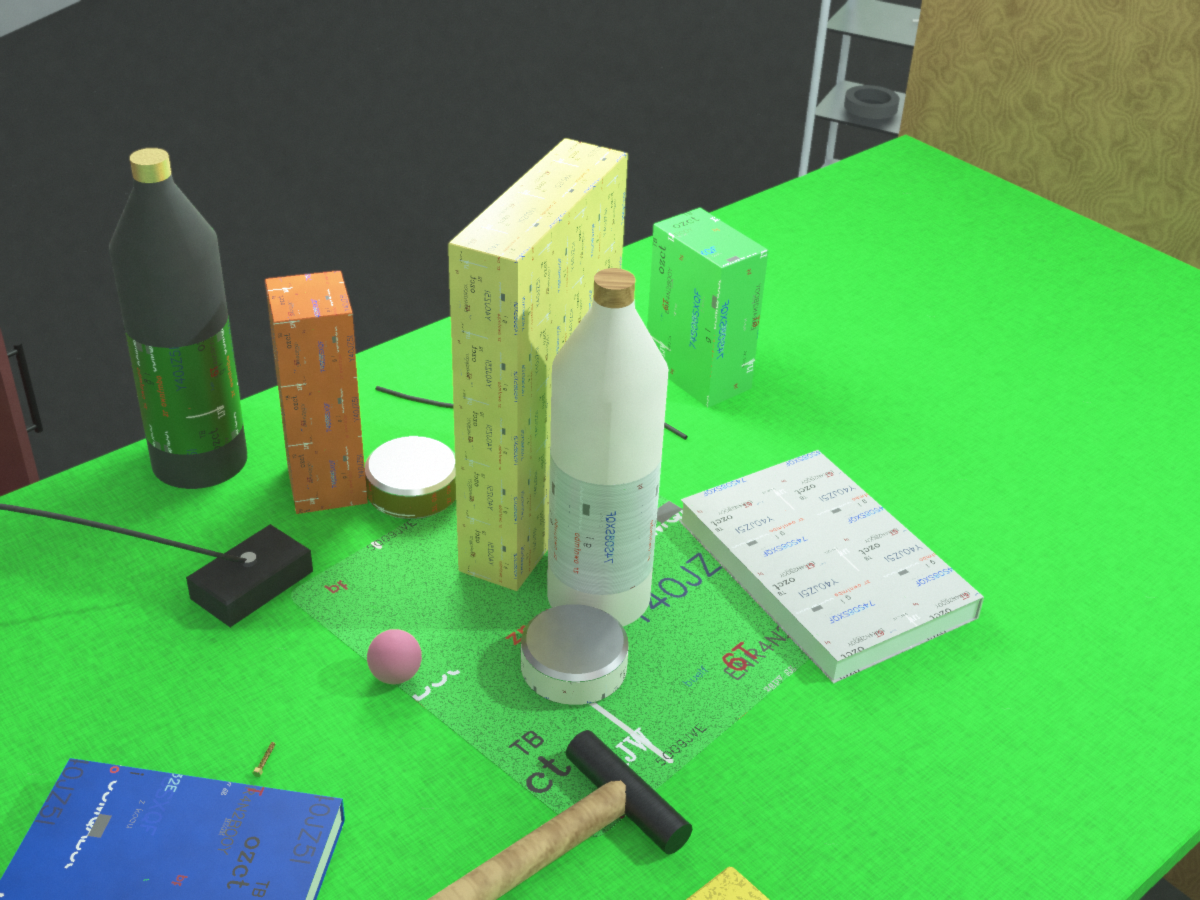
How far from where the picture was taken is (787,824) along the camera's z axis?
1.05 metres

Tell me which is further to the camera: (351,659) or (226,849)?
(351,659)

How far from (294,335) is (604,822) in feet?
1.54

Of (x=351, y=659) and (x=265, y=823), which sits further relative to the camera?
(x=351, y=659)

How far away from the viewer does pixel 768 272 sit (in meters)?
1.67

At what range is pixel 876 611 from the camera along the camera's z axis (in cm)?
119.0

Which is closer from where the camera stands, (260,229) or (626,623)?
(626,623)

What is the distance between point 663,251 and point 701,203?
237.7cm

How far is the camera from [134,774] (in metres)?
1.03

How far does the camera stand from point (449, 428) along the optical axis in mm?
1410

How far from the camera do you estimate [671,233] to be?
139.9 cm

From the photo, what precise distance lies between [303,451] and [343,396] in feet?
0.21

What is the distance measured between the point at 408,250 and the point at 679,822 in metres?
2.65

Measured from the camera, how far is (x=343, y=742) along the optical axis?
1.09 m

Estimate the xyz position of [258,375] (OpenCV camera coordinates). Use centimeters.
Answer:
(-72.4, -15.8, 306.1)

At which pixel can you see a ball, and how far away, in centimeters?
(394, 656), 111.4 centimeters

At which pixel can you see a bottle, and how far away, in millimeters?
[606,455], 1085 millimeters

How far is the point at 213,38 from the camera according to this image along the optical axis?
4.48m

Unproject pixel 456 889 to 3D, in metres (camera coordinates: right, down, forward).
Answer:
(-0.096, 0.293, 0.963)
